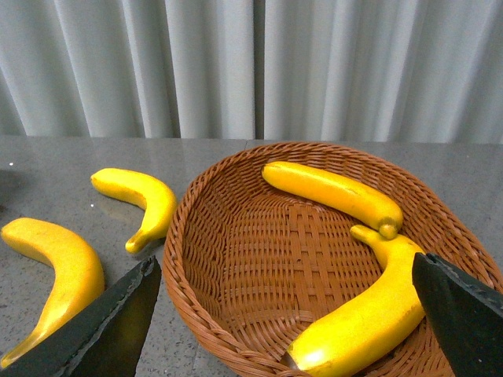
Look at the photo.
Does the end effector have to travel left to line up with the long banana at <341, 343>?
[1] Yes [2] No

2

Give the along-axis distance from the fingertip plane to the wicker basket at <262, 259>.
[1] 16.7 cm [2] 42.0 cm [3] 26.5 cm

1

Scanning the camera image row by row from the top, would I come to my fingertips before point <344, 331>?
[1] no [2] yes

2

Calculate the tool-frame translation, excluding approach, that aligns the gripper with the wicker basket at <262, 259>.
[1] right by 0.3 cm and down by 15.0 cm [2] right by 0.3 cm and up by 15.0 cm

1

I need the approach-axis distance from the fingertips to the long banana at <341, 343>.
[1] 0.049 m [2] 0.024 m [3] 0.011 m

1

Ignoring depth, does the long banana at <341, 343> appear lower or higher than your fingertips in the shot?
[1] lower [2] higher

1

